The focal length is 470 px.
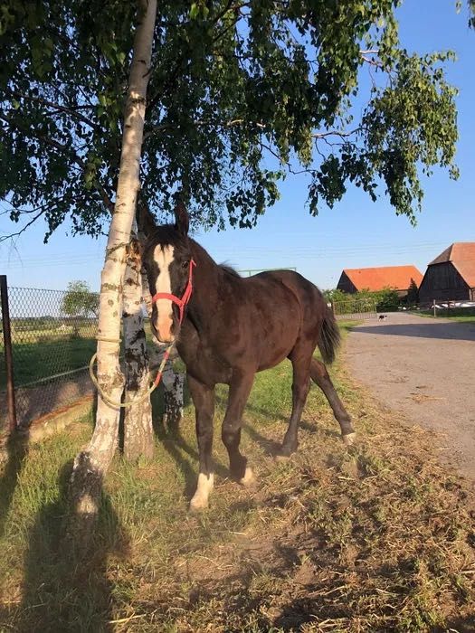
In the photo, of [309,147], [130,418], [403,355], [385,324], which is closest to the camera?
[130,418]

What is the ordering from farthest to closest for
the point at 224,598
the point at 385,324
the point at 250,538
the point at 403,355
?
the point at 385,324 → the point at 403,355 → the point at 250,538 → the point at 224,598

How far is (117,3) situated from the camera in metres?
3.25

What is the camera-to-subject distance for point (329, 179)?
16.5ft

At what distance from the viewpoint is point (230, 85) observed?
4754mm

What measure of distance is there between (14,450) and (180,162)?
3.45 metres

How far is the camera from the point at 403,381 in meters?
9.07

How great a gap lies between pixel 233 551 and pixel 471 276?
58475 mm

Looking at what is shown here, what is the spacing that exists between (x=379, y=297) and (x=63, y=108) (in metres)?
65.9

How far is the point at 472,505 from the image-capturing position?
10.9ft

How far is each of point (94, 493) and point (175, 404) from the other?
276cm

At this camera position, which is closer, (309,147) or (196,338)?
(196,338)

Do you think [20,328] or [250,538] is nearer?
[250,538]

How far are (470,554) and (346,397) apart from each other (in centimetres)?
478

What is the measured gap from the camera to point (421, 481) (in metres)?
3.81

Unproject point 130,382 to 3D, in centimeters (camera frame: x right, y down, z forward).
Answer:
(-105, 65, 463)

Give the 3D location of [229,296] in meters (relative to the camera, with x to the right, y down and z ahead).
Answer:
(-0.07, -0.17, 4.03)

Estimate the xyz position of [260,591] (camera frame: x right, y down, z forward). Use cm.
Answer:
(12, 148, 253)

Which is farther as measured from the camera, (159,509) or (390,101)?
(390,101)

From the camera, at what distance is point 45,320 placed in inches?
283

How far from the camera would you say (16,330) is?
639 centimetres

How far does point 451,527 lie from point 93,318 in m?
6.82

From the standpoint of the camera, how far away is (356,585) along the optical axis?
8.16 ft
